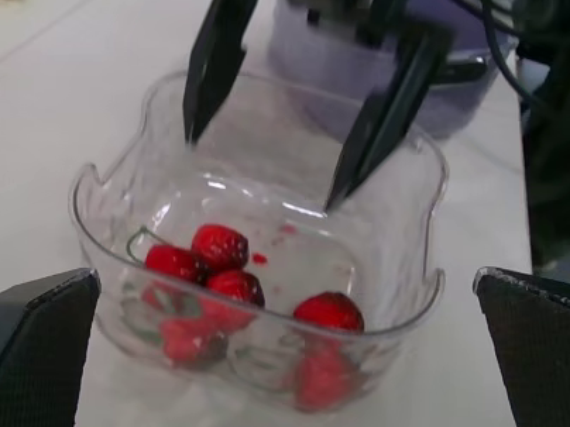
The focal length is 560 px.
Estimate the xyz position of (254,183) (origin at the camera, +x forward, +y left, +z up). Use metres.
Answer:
(0.350, 0.019, 0.018)

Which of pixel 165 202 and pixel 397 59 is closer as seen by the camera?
pixel 397 59

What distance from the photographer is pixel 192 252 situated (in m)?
0.28

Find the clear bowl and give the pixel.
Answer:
(85, 221)

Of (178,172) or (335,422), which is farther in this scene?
(178,172)

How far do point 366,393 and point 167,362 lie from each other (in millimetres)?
92

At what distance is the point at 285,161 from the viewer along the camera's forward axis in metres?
0.37

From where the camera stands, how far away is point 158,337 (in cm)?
23.6

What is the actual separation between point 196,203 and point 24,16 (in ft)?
0.84

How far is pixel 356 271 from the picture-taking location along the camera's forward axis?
0.32 metres

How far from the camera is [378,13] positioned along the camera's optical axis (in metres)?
0.22

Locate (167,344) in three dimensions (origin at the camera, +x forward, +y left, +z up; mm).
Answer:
(237, 51, -57)

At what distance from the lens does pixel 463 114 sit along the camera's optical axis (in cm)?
43.5

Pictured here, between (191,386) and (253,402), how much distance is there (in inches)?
1.13

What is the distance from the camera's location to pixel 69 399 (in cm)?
7.9

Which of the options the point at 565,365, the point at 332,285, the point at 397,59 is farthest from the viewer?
the point at 332,285

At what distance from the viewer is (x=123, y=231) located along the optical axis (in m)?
0.29

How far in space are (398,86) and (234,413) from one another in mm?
152
